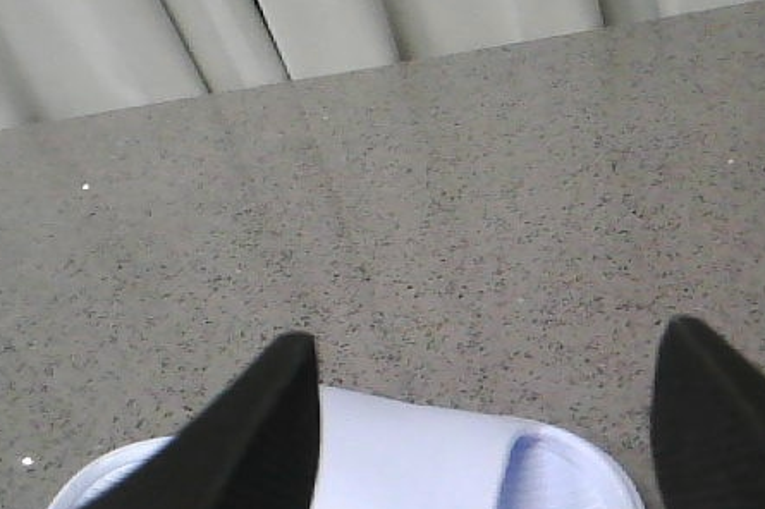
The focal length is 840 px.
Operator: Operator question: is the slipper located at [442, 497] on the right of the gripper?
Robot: No.
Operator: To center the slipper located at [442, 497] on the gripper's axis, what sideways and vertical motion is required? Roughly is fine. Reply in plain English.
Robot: In the tool frame, pointing the fingers straight at the slipper located at [442, 497] calls for a shift of 0.01 metres to the left and 0.14 metres down.
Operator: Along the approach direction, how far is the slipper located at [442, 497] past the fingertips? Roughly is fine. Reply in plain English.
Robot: The axial distance from the jaws to the slipper located at [442, 497] is 0.13 metres.
